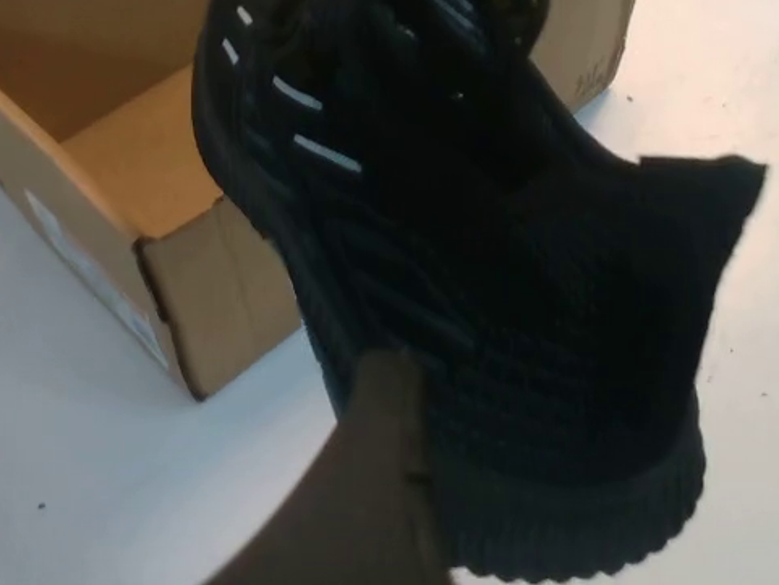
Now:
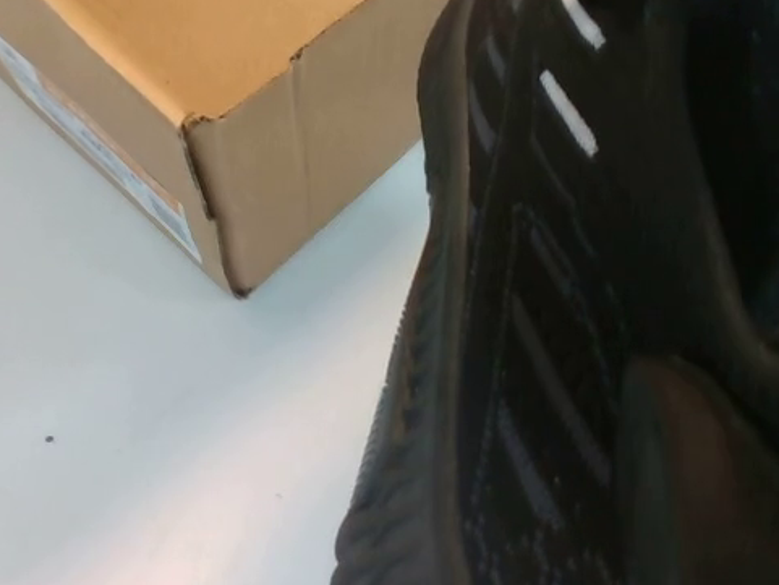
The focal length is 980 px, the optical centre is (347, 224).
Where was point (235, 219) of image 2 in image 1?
[186, 326]
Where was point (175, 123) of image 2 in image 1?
[130, 241]
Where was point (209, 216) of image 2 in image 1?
[163, 319]
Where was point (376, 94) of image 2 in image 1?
hidden
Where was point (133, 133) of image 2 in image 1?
[113, 259]
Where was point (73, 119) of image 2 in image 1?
[82, 259]
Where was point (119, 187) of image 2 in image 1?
[115, 315]
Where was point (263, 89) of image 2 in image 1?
[194, 222]
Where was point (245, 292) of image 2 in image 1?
[203, 396]
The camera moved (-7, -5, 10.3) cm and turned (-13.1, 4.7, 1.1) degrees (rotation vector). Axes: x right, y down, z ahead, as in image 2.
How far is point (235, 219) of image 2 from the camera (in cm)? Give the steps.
Same point in image 1: (186, 326)
Lens distortion: small
Without the rotation = (186, 326) rotated by (13.1, -4.7, -1.1) degrees = (101, 105)
Shift in x = 101 - 235 = -134 px
Pixels from centre = 101 - 347 = -246 px
Depth = (focal length · move right - pixels from centre · move ahead) / shift = (980 · (-7) - (-246) · 10.3) / (-134) = (-6860 - (-2533.8)) / (-134) = -4326.2 / (-134) = 32.3 cm
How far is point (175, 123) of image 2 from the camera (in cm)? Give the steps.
Same point in image 1: (130, 241)
Lens distortion: small
Without the rotation = (130, 241) rotated by (13.1, -4.7, -1.1) degrees = (36, 17)
Shift in x = 36 - 175 = -139 px
Pixels from centre = 36 - 347 = -311 px
Depth = (focal length · move right - pixels from centre · move ahead) / shift = (980 · (-7) - (-311) · 10.3) / (-139) = (-6860 - (-3203.3)) / (-139) = -3656.7 / (-139) = 26.3 cm
